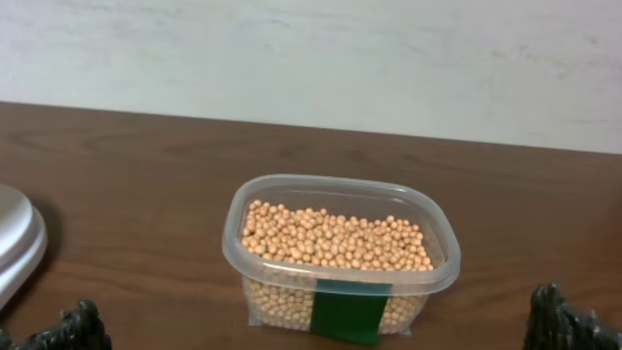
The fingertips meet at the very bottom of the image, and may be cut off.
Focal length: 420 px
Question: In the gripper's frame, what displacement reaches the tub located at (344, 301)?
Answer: You'd move 23 mm to the right, 103 mm down and 143 mm forward.

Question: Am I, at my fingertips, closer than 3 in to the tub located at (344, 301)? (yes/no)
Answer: no

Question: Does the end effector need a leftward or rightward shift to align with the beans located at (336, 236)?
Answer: Right!

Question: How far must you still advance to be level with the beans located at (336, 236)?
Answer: 195 mm more.

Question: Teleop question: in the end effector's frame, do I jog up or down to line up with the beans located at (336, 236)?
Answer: You'd move down.

